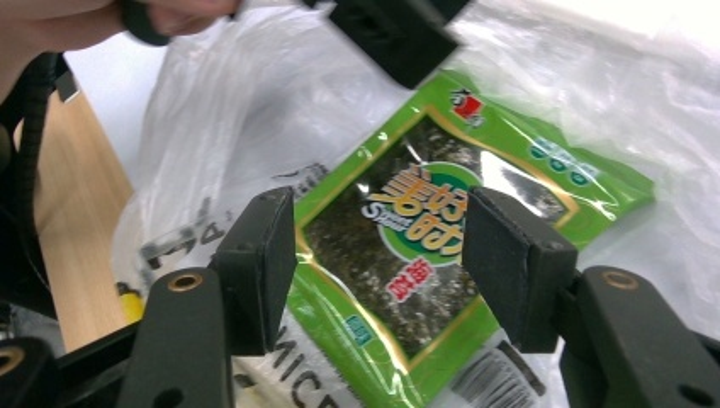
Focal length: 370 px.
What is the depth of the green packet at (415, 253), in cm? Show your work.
Actual span ≈ 14.5 cm
Edge pixels: (317, 344), (554, 127)
Apparent span = √((554 − 317)² + (344 − 127)²) = 321 px
Depth = focal length × actual span / apparent span = 370 × 14.5 / 321 = 16.7 cm
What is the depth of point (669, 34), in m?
0.18
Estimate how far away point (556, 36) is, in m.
0.20
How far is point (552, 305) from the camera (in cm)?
6.7
